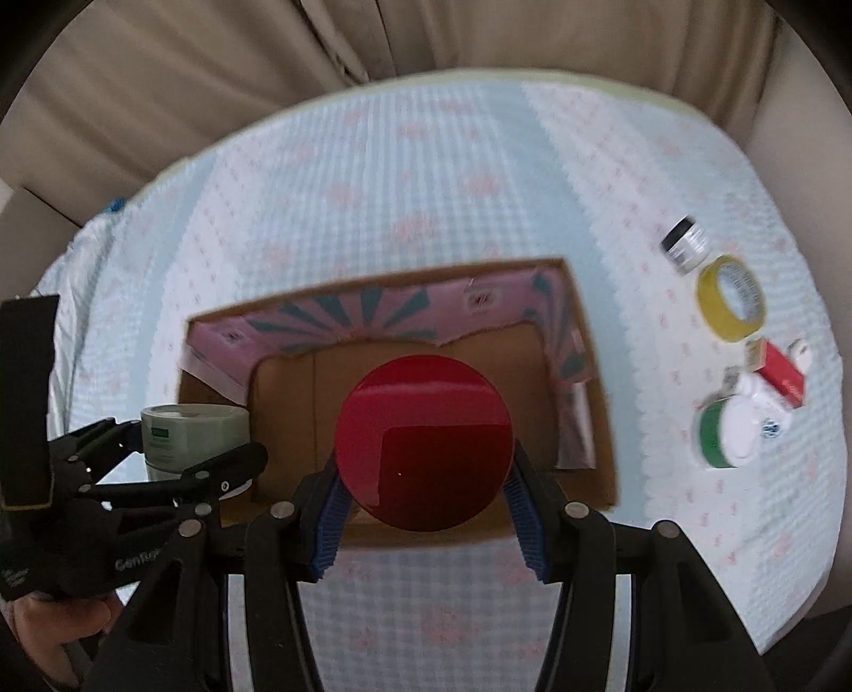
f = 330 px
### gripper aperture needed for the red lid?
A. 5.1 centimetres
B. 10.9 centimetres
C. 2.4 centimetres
A. 5.1 centimetres

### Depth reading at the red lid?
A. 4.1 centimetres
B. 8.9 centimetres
B. 8.9 centimetres

